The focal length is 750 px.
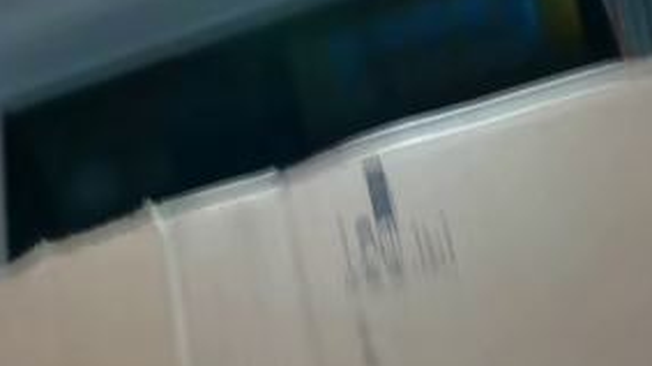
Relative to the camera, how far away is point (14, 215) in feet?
9.333

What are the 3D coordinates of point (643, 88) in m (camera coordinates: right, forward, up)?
(0.300, 0.715, 0.088)

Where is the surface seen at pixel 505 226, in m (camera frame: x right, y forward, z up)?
(0.170, 0.708, -0.042)

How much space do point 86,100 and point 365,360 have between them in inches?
97.41

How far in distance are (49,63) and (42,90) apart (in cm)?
17.6

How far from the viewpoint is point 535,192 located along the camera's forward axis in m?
0.711

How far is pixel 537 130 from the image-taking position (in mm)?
733

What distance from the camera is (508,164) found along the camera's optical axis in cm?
72.9

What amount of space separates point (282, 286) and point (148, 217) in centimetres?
18.5

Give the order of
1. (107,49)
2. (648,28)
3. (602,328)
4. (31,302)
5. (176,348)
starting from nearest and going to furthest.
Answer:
(602,328), (176,348), (31,302), (648,28), (107,49)

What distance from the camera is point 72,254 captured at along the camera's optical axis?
0.852m

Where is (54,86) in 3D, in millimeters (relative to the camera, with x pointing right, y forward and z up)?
(-1065, 2961, 373)

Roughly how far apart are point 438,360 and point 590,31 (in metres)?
2.054

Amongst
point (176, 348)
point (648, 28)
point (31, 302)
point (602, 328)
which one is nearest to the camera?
point (602, 328)

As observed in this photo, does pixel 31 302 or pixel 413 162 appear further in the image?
pixel 31 302

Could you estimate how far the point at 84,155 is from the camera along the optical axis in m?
2.849

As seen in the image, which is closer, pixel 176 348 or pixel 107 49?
pixel 176 348

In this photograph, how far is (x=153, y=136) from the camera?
2.792m

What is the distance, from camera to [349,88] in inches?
104.37

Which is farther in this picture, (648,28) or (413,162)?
(648,28)

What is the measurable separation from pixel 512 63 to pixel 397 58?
0.391m

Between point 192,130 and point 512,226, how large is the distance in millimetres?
2166

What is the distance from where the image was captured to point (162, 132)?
9.145ft
